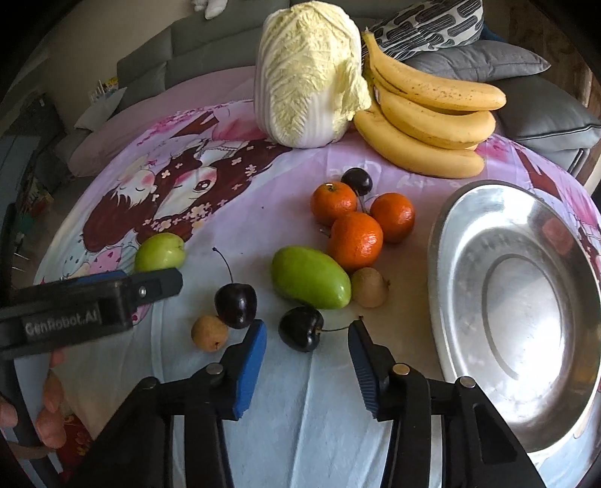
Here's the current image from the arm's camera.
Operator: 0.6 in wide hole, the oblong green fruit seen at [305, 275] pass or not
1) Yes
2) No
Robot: 2)
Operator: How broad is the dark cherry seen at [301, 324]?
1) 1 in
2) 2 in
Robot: 1)
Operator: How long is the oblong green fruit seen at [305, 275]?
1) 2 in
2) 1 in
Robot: 1)
